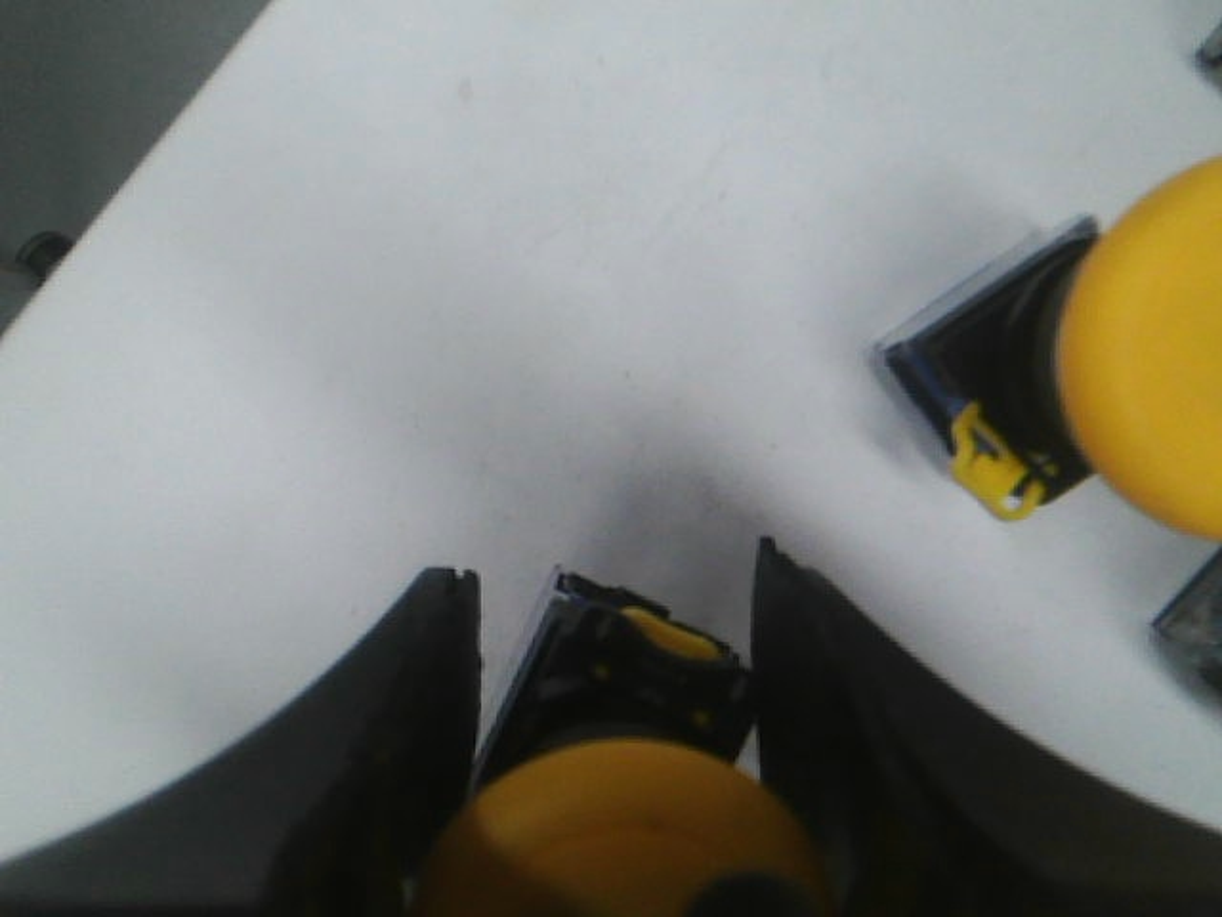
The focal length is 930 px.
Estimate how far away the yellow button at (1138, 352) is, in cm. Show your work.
Physical span ≈ 3.0 cm
Endpoints: (1138, 203), (1138, 507)
Span in the image = 507 - 203 = 304 px
Distance = focal length · physical span / span in the image = 930 · 3.0 / 304 = 9.2 cm
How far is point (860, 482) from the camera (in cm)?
16.7
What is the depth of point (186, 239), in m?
0.169
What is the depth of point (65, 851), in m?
0.064
